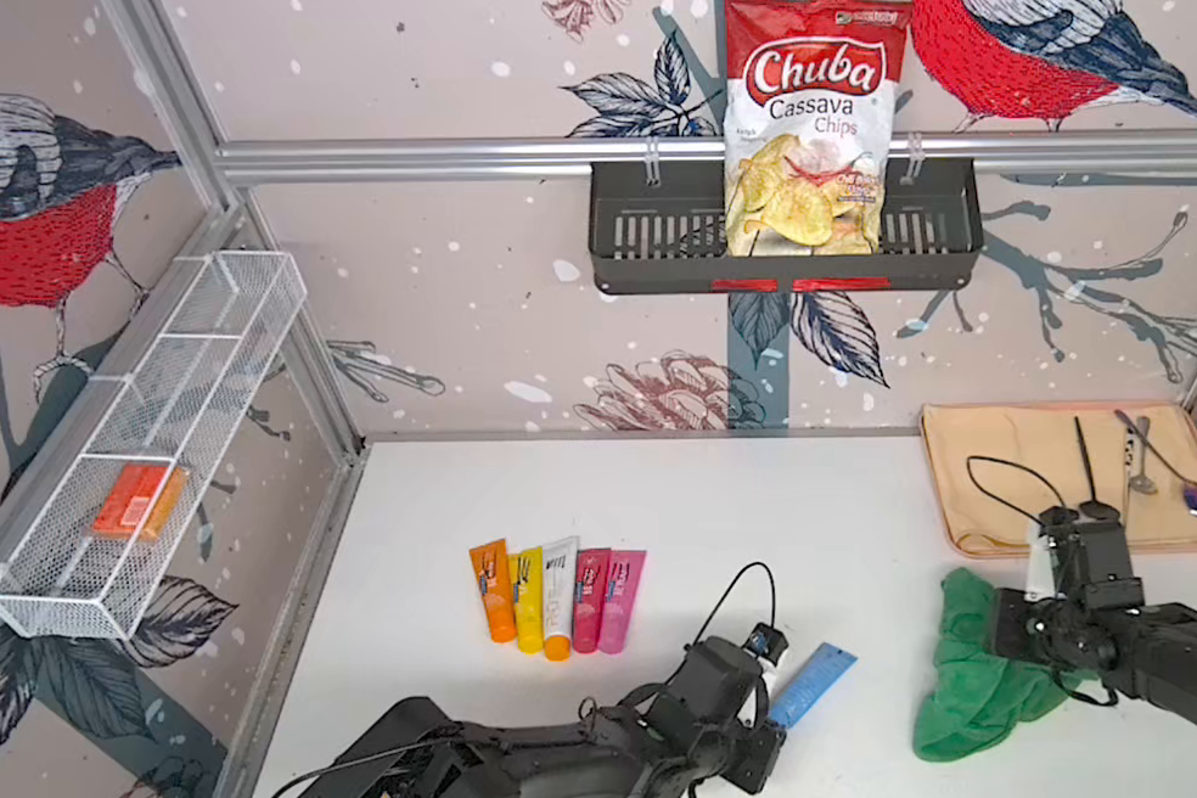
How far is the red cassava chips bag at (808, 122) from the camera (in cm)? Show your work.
Edges: (721, 122), (894, 122)
Actual size ≈ 17.1 cm
Size in the image = 894 - 721 = 173 px
Focal length ≈ 880 px
Depth = focal length · actual size / size in the image = 880 · 17.1 / 173 = 87.0 cm
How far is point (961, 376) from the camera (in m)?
1.23
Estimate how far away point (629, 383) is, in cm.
122.5
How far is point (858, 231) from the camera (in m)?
0.90
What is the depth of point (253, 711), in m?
1.03
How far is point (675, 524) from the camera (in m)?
1.13
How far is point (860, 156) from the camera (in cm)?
87.2
